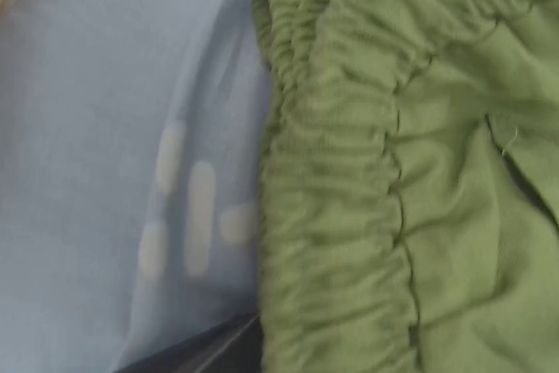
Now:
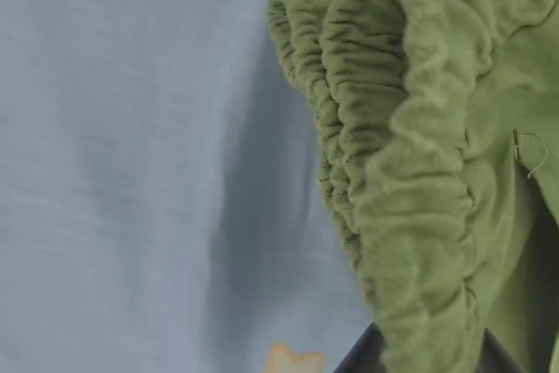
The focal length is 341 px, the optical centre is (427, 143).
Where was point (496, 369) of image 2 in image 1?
on the gripper
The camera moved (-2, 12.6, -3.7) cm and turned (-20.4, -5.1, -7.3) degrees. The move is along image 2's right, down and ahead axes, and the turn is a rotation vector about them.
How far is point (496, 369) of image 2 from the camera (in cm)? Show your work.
Same point in image 1: it moves with the camera, so can't triangulate
Depth ≈ 6.6 cm
